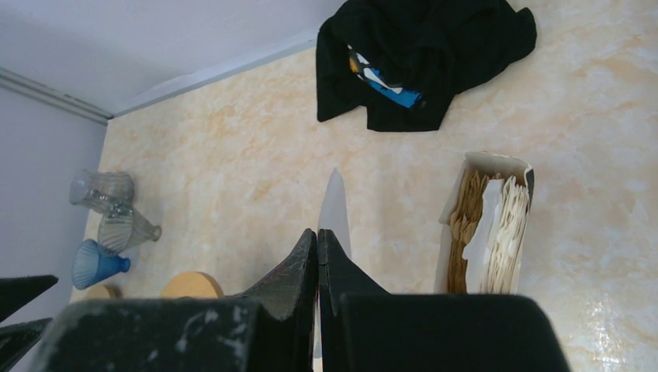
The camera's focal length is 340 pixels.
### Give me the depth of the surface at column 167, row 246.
651 mm

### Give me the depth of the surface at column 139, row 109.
831 mm

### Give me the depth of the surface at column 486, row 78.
397 mm

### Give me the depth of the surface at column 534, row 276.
348 mm

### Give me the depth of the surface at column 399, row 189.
445 mm

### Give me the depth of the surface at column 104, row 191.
691 mm

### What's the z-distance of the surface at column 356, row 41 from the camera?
386 mm

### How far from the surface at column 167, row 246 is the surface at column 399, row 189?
472 mm

